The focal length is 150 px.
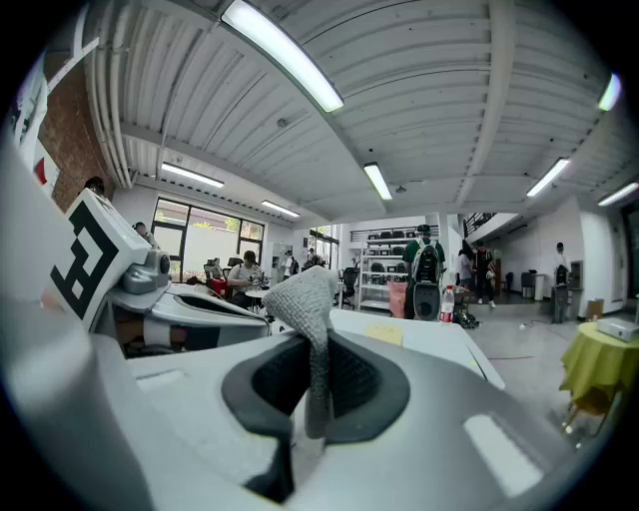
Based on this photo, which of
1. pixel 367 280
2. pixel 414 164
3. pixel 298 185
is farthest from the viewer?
pixel 367 280

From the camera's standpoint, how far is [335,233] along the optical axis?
6299 mm

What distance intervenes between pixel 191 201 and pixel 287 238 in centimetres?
351.3

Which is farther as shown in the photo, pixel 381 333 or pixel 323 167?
pixel 323 167

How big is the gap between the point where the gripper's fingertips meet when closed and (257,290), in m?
2.418

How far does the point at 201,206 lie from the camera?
3.623 meters

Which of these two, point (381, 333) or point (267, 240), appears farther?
point (267, 240)

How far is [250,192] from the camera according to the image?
11.992 ft

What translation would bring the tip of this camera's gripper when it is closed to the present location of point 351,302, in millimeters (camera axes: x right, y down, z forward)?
(946, 1387, 4214)

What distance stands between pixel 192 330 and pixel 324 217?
16.354 ft

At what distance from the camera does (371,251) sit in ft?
13.739

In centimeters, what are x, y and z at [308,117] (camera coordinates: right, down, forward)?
(-16.1, -178.7, 154.8)

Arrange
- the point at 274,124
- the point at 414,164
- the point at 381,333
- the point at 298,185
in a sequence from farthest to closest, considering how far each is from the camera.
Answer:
the point at 298,185, the point at 414,164, the point at 274,124, the point at 381,333

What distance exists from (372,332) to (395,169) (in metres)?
2.976

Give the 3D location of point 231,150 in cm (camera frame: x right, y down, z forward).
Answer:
(-154.4, -181.1, 206.7)

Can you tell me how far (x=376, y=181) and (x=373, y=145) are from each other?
1.965ft

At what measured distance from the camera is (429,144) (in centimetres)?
169.4

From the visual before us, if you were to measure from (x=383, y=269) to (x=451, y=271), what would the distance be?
3.209m

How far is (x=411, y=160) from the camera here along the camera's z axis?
2142mm

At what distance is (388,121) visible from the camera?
4.881 ft

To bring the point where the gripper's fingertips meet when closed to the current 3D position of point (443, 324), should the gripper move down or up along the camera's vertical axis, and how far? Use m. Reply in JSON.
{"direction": "down", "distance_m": 0.331}

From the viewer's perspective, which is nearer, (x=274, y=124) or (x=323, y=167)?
(x=274, y=124)

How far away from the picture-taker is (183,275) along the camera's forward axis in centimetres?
333.5

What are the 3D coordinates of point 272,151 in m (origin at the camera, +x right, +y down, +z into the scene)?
(-0.817, -1.752, 2.187)

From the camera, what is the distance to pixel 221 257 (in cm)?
425.0

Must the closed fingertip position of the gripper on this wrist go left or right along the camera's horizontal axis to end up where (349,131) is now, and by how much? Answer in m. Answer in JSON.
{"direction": "right", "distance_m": 0.425}
